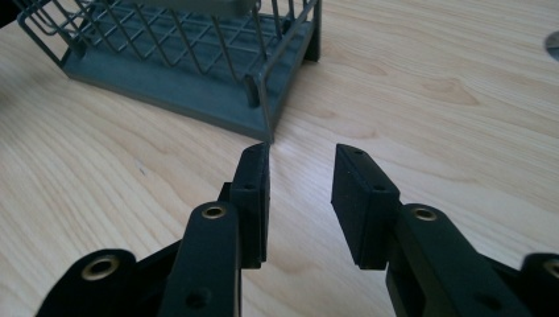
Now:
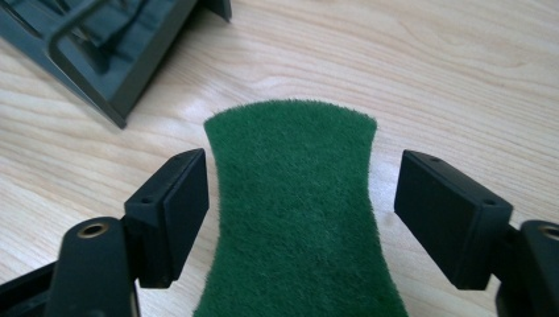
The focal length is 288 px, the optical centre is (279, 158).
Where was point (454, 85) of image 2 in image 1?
out of view
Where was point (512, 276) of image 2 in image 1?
on the gripper
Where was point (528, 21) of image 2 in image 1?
out of view
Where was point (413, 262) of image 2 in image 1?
out of view
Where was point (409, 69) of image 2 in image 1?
out of view
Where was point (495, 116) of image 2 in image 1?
out of view
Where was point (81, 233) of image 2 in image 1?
on the gripper
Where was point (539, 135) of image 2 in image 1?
out of view
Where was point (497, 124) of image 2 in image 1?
out of view
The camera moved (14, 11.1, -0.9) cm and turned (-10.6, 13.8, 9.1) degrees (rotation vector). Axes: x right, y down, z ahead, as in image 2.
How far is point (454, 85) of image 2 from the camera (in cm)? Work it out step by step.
Match in image 1: out of view, so can't triangulate
Depth ≈ 16.7 cm
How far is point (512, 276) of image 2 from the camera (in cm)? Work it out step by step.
Match in image 1: it moves with the camera, so can't triangulate
Depth ≈ 6.1 cm
